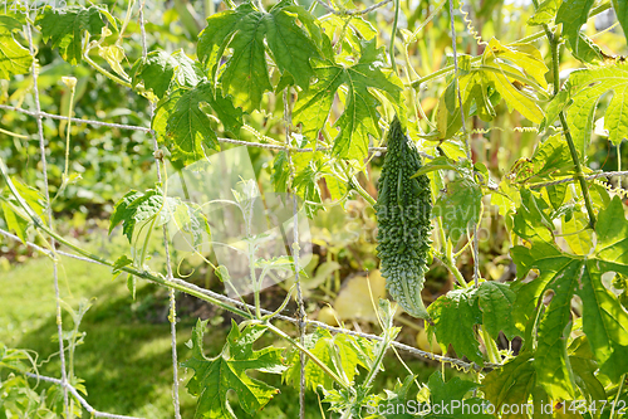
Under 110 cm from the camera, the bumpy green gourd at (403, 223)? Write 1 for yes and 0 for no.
1
